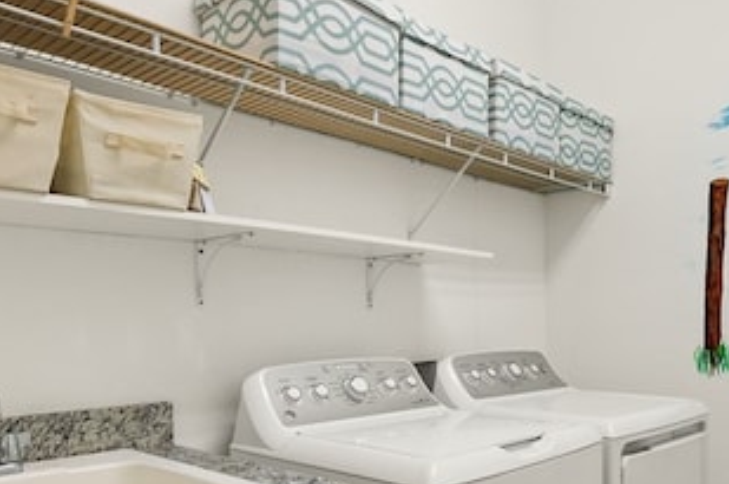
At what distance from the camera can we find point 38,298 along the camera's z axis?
156 cm

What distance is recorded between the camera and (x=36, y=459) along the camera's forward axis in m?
1.45

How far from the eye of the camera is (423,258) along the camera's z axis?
2297 mm

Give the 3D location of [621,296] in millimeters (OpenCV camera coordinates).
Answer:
(1071, 230, 2792)

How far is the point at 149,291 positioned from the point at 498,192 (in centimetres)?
160

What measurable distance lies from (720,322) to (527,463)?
1.45 meters

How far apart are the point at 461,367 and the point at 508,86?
0.93 meters

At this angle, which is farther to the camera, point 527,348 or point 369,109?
point 527,348

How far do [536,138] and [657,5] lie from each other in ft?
3.06

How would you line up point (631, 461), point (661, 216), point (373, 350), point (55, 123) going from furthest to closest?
point (661, 216) → point (373, 350) → point (631, 461) → point (55, 123)

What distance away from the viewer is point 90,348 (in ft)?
5.32

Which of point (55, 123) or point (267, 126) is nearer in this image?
point (55, 123)

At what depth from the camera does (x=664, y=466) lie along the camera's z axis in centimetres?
187

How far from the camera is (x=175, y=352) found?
1771 mm

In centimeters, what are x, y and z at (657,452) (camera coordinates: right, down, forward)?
(84, 60, 185)

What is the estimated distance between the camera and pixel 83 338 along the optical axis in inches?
63.6

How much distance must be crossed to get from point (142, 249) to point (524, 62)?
1991 mm

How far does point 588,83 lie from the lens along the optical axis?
120 inches

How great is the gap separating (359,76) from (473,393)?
1034mm

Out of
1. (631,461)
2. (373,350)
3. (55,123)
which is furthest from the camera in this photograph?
(373,350)

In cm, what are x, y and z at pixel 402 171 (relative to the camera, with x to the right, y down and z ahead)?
(14, -23, 245)

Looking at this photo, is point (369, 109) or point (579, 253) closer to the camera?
point (369, 109)

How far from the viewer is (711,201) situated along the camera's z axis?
8.46ft
